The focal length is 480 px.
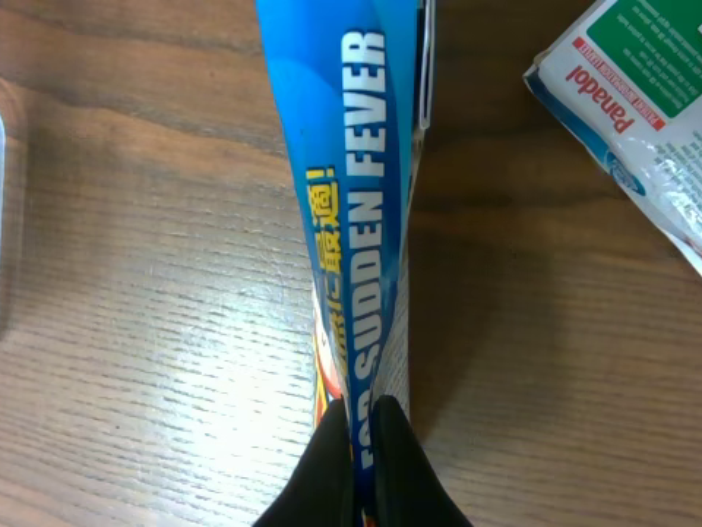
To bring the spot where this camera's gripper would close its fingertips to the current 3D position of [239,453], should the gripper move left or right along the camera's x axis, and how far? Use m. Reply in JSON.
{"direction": "left", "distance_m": 0.048}

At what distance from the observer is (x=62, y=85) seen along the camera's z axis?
17.9 cm

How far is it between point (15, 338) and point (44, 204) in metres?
0.061

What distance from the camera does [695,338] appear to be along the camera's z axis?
160mm

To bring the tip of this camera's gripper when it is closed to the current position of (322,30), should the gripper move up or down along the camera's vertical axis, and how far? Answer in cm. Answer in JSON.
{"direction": "up", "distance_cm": 6.9}

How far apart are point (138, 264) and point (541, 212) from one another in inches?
6.00

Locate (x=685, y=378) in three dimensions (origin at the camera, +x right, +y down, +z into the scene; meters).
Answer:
(0.118, 0.041, 0.163)

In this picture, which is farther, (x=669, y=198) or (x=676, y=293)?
(x=676, y=293)

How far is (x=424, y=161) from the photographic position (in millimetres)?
163

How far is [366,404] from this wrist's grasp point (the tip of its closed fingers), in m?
0.022

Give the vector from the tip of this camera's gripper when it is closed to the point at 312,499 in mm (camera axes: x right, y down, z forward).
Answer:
(-7, -5, -37)

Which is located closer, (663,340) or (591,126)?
(591,126)

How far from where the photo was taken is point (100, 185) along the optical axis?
0.604 feet

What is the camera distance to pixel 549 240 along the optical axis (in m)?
0.162

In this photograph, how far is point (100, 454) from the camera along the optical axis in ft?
0.683

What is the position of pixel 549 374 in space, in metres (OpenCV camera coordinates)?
(0.072, 0.040, 0.171)

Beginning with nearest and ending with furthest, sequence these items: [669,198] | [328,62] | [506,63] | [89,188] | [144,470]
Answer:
[328,62] → [669,198] → [506,63] → [89,188] → [144,470]

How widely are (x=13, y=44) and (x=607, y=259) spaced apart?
0.230 metres

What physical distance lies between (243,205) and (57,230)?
7.9 centimetres

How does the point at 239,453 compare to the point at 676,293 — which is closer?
the point at 676,293

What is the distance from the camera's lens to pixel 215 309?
18.6 centimetres

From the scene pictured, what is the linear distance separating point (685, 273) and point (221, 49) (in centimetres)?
17.8

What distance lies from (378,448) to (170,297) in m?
0.139

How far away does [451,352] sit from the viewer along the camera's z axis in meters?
0.175

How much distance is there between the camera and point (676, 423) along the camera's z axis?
0.546ft

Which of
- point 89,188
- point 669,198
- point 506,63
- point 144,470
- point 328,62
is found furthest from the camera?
point 144,470

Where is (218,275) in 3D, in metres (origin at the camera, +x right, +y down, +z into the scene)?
(-0.051, 0.005, 0.183)
